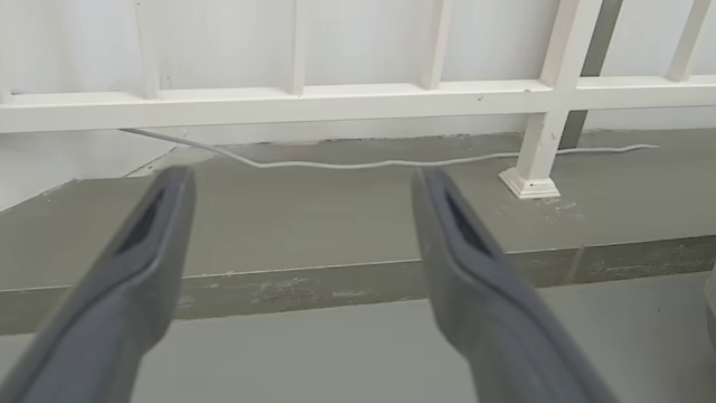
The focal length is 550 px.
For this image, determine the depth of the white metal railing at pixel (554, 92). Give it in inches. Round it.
Approximately 33in.
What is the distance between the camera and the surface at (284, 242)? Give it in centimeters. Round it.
Approximately 77cm.
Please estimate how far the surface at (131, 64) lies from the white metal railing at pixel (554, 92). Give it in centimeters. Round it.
Approximately 66cm.
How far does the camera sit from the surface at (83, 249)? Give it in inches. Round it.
Approximately 28in.
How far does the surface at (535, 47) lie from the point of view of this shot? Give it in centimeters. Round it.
Approximately 107cm.
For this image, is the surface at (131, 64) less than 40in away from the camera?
Yes.
